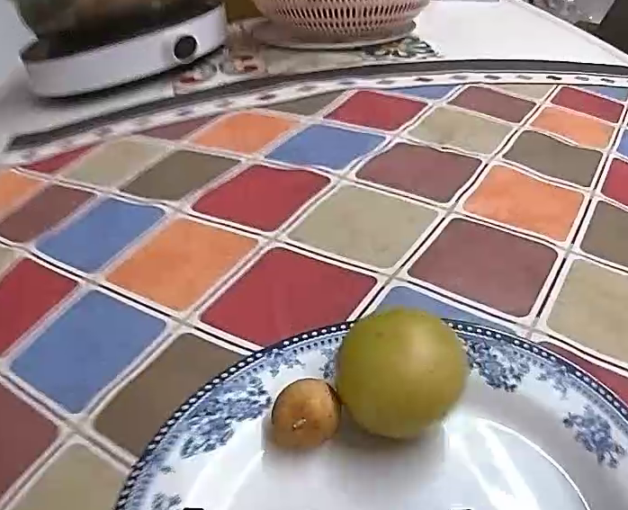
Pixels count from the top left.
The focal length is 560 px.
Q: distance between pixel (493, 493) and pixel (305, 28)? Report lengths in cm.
52.5 cm.
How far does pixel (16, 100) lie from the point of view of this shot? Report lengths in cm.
62.2 cm.
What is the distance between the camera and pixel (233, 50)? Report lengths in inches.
24.9 in.
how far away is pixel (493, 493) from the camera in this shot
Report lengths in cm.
18.1 cm.
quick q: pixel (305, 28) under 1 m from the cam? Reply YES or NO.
YES.
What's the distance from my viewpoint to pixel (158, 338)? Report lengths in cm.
26.2 cm.
